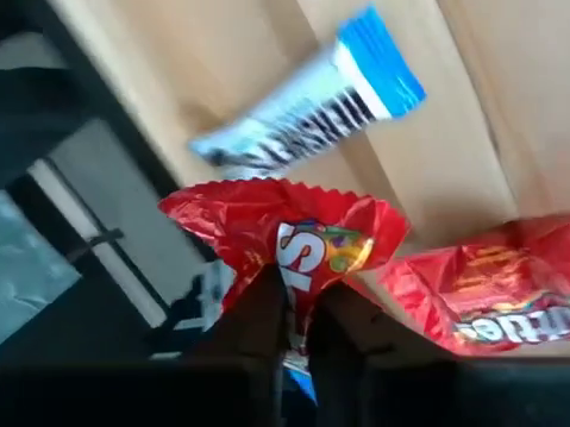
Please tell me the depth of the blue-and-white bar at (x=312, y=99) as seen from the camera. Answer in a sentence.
From where the picture was taken, the blue-and-white bar at (x=312, y=99) is about 130 mm away.
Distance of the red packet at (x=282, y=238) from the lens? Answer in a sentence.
The picture puts the red packet at (x=282, y=238) at a depth of 92 mm.
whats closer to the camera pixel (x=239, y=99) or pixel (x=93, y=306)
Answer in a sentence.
Between pixel (x=239, y=99) and pixel (x=93, y=306), the one closer to the camera is pixel (x=239, y=99).
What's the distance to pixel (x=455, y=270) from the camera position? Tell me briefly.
Pixel (x=455, y=270) appears at a camera distance of 143 mm.
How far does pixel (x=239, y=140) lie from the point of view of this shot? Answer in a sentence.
The estimated depth of pixel (x=239, y=140) from the camera is 149 mm.
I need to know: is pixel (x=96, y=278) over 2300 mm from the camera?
No.
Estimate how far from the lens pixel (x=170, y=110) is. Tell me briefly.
Pixel (x=170, y=110) is at a depth of 168 mm.
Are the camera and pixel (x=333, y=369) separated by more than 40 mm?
Yes.
